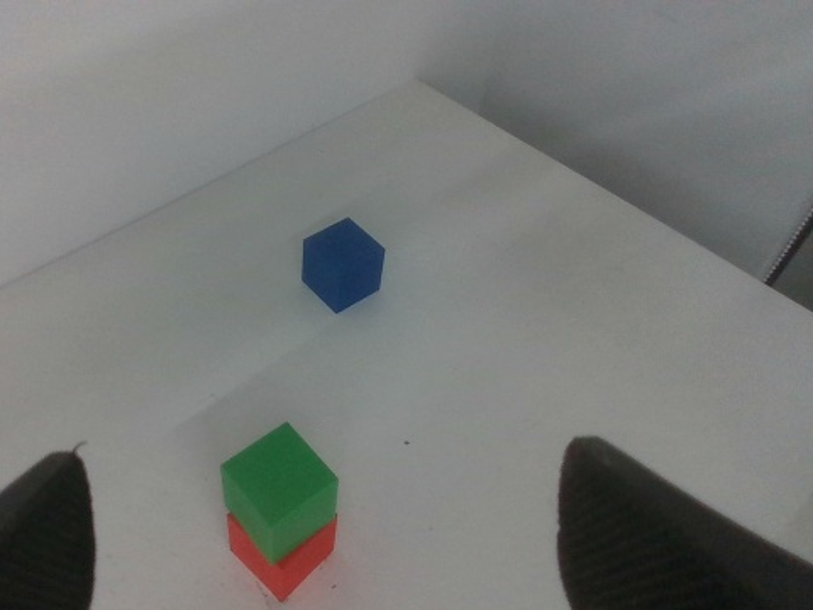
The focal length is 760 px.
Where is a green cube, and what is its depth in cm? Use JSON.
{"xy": [278, 482], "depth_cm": 43.2}
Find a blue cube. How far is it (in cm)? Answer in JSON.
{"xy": [342, 253], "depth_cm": 62.8}
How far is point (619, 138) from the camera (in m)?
0.91
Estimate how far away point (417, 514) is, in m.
0.54
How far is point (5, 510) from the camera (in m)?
0.10
